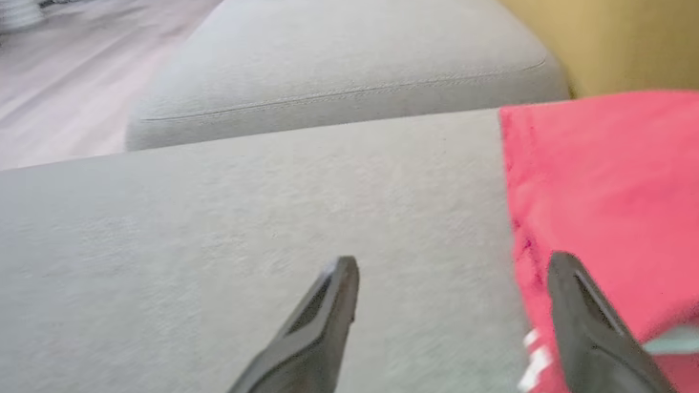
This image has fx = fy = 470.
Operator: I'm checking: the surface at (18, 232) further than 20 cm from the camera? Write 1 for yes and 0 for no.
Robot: 1
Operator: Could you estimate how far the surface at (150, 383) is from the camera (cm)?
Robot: 19.2
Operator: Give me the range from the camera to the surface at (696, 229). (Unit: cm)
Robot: 14.1
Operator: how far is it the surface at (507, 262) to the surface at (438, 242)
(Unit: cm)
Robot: 3.6
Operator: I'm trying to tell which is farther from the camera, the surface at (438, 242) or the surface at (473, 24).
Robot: surface at (473, 24)
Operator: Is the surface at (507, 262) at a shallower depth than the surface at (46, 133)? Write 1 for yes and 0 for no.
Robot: 1
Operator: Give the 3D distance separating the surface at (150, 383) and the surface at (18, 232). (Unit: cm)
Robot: 17.1
